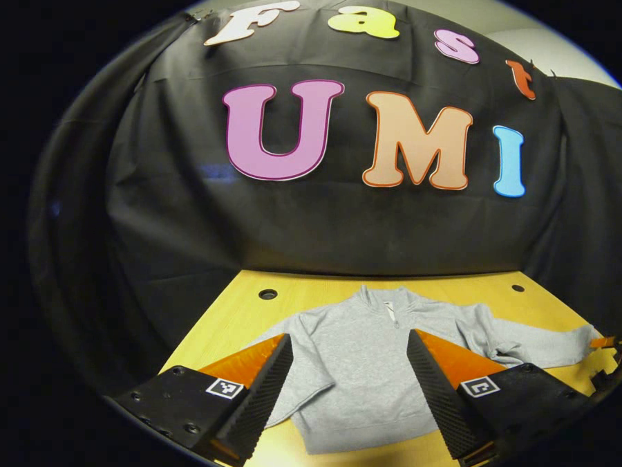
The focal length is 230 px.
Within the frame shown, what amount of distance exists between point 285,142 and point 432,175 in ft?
1.279

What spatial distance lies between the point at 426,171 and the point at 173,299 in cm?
87.3

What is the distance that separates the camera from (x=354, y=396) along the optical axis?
0.248 meters

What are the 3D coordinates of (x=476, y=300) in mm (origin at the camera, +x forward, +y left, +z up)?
(459, -450, -213)

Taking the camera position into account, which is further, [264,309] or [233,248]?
[233,248]

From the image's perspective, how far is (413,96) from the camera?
1.423 ft

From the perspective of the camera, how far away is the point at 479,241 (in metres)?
0.542

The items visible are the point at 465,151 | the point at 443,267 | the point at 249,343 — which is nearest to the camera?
the point at 249,343

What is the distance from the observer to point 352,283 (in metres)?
0.614

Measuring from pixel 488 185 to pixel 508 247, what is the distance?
0.262 meters

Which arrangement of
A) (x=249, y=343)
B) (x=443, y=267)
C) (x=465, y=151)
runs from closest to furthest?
(x=249, y=343) → (x=465, y=151) → (x=443, y=267)

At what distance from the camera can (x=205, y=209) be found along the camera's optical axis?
592 millimetres

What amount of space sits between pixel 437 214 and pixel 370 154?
26.1 cm

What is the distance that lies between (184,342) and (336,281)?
17.76 inches

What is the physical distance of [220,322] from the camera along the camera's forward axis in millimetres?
437

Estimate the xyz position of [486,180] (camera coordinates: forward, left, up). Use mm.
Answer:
(483, -508, 187)

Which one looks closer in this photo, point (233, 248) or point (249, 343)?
point (249, 343)

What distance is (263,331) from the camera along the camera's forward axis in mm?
422

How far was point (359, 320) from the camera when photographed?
42.9 cm

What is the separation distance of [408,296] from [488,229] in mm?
365

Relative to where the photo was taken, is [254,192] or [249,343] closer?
[249,343]

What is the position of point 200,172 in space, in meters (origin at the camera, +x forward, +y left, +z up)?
(0.550, 0.317, 0.192)

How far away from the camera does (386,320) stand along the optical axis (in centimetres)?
42.1
